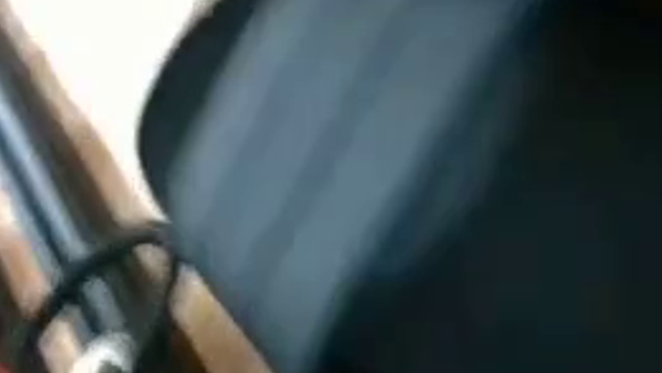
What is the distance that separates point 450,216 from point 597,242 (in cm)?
3.2

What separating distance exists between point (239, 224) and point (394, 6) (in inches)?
2.47

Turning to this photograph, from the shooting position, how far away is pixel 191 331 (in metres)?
0.294

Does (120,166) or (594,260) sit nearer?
(594,260)

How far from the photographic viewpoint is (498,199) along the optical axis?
178mm

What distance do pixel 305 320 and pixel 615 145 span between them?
3.07 inches

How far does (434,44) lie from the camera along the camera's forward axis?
180mm

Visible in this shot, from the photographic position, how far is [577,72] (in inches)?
7.02

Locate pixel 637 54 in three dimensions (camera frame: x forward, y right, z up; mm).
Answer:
(179, 67, 28)

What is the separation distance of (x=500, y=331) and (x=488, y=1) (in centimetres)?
7.0

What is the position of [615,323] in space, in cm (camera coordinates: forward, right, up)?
(17.0, 6.1, -2.9)

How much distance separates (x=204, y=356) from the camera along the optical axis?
28.8 cm

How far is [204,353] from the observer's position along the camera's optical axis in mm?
289

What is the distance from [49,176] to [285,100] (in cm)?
17.5

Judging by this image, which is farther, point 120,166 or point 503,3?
point 120,166

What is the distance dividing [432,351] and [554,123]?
57 millimetres

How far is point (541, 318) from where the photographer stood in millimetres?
175

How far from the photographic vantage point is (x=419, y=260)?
17.9 cm

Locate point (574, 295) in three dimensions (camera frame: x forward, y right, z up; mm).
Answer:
(173, 53, -23)

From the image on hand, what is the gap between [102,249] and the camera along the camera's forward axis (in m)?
0.292
